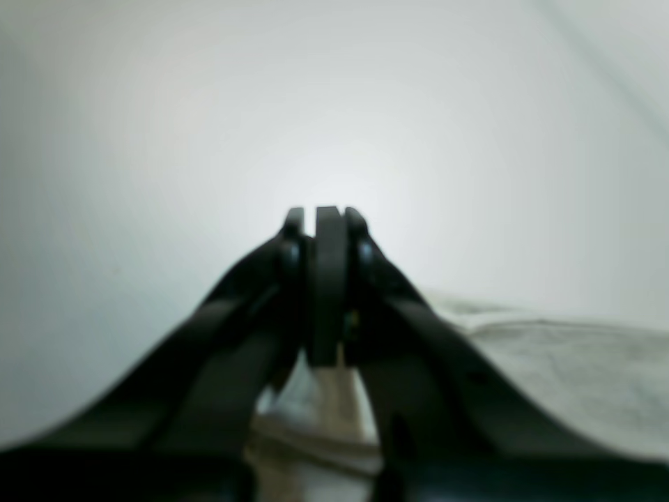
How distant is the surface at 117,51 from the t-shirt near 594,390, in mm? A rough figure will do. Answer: Estimated: 299 millimetres.
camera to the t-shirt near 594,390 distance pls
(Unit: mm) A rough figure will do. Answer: Close to 179 millimetres.
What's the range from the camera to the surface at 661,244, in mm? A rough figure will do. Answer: 210 millimetres, roughly.
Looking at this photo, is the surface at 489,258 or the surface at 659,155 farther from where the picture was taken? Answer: Looks like the surface at 659,155.
